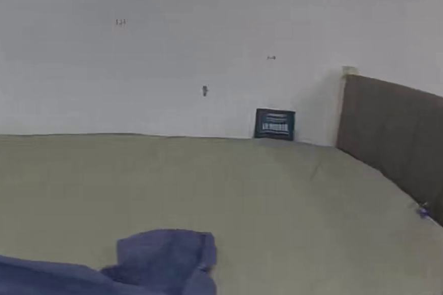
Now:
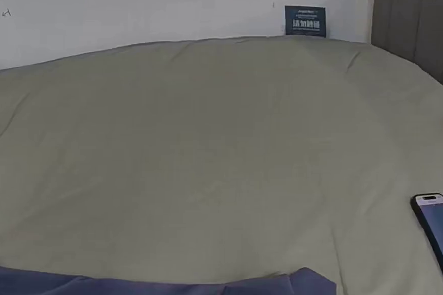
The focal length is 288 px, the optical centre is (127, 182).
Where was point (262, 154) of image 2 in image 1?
[214, 271]
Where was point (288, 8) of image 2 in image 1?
[259, 111]
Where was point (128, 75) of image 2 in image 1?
[96, 168]
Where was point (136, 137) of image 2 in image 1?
[94, 239]
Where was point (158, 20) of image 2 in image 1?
[134, 111]
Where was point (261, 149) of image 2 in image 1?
[214, 266]
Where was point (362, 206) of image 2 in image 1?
out of view
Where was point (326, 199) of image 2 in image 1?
out of view
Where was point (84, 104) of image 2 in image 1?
[49, 193]
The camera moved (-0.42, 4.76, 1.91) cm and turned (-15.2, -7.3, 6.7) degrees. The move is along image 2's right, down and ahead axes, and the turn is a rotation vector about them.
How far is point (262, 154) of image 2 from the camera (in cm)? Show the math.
Match in image 1: (214, 271)
Lens distortion: too large to triangulate
Depth ~ 39.9 cm
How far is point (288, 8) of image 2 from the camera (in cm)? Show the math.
Match in image 1: (259, 111)
Lens distortion: too large to triangulate
Depth ~ 87.9 cm
